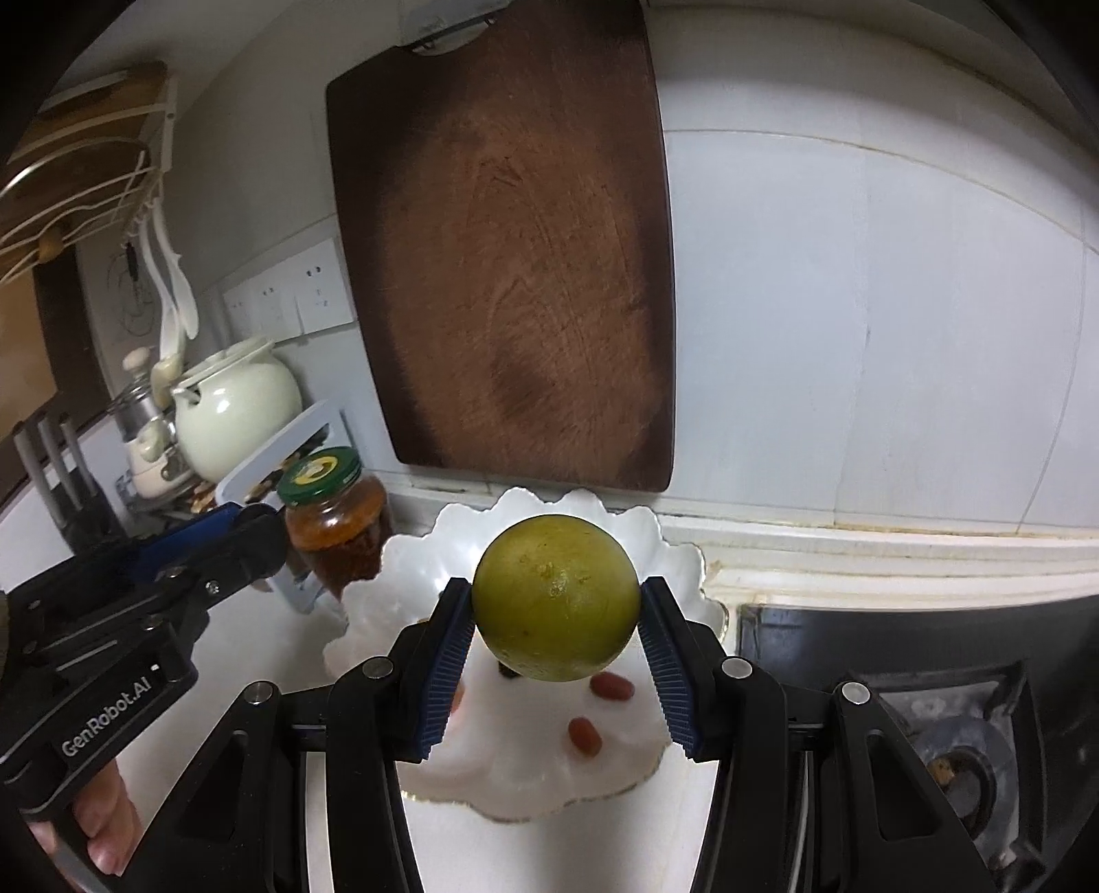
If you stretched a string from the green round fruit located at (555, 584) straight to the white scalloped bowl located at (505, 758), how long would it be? around 217 mm
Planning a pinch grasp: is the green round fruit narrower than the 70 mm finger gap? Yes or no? yes
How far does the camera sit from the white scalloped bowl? around 237 mm
